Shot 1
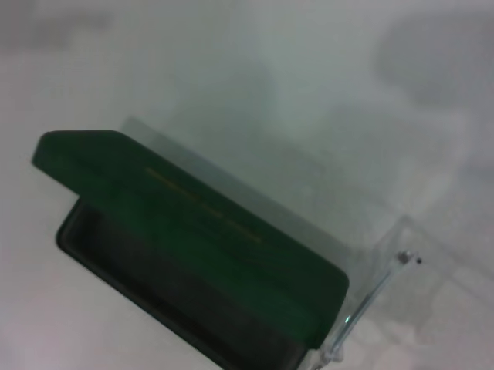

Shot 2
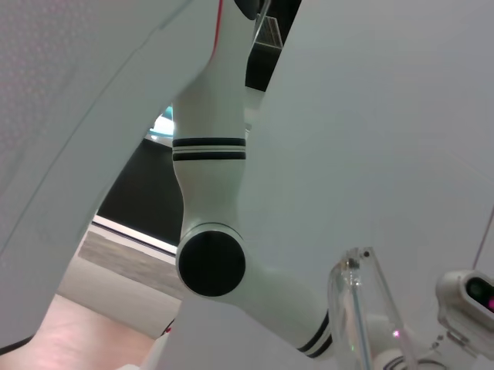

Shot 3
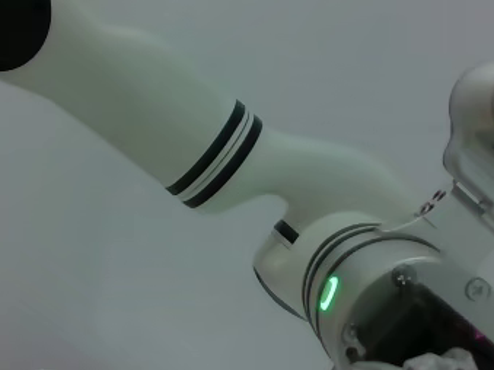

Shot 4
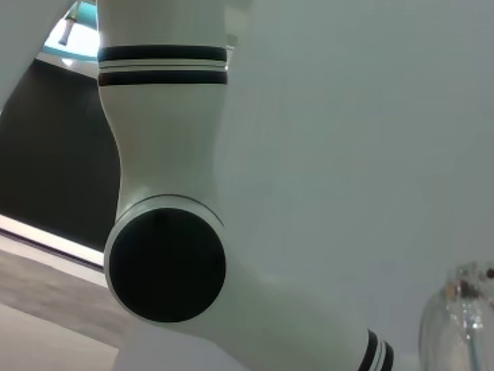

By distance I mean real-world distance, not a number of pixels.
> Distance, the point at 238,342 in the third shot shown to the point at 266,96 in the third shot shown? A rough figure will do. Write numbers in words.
Eight inches
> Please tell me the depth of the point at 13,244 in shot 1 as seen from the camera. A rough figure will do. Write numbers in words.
Twelve inches
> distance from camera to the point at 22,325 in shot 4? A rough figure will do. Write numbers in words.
One hundred sixty-seven inches
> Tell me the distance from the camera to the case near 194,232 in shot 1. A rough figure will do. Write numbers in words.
Eight inches
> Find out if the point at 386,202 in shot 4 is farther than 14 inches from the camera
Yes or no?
Yes
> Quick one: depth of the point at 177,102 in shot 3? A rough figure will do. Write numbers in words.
Seventeen inches
